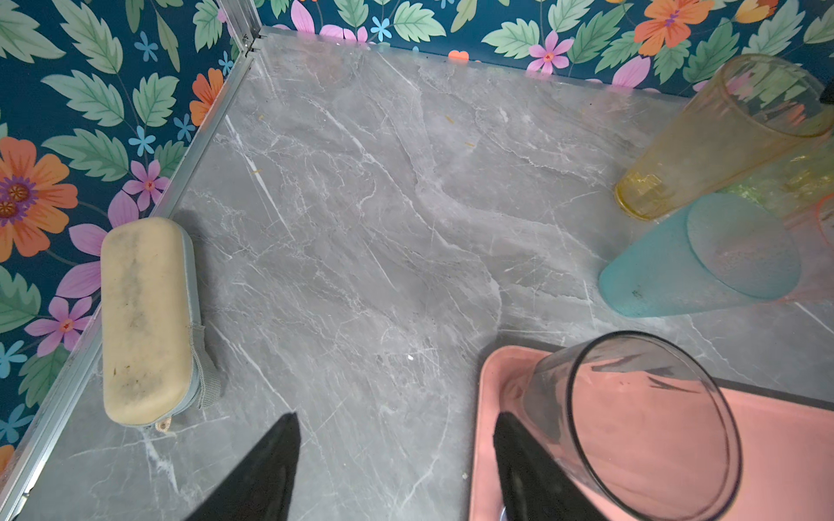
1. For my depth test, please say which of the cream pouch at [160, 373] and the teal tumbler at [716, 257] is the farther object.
The more distant is the cream pouch.
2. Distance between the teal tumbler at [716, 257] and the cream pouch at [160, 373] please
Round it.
The distance is about 43 centimeters.
